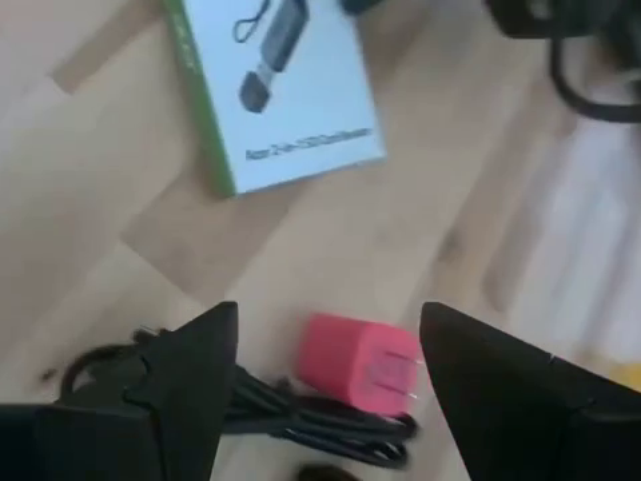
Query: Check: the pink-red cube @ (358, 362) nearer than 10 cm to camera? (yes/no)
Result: no
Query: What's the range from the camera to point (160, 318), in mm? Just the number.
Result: 154
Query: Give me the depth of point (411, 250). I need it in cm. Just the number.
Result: 23.3
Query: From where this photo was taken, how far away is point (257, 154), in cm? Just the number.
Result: 16.6
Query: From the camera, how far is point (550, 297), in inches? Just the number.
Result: 12.4
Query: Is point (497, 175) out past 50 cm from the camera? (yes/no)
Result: no
